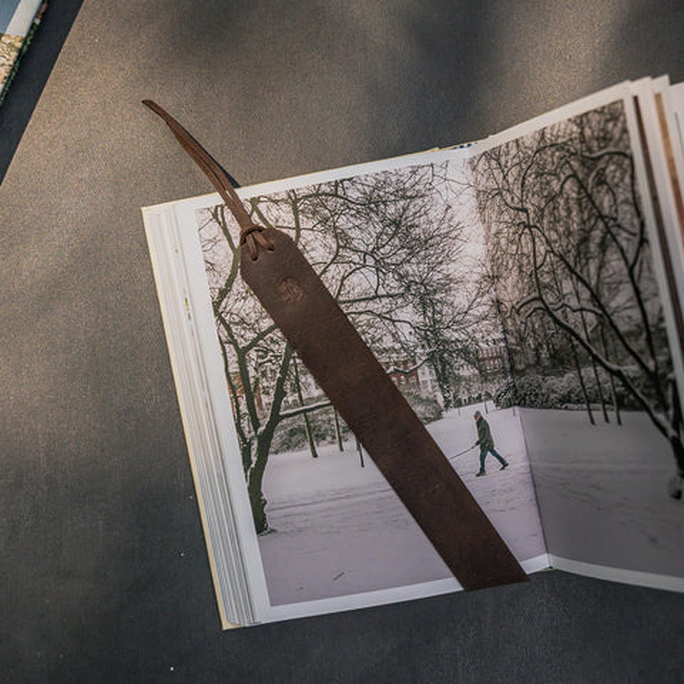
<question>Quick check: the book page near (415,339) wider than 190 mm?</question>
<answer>no</answer>
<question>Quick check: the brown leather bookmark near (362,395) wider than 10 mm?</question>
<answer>yes</answer>
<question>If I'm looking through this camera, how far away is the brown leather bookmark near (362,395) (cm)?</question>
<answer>Close to 37.0 cm.</answer>
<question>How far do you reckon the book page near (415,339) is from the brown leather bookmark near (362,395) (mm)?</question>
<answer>About 35 mm.</answer>
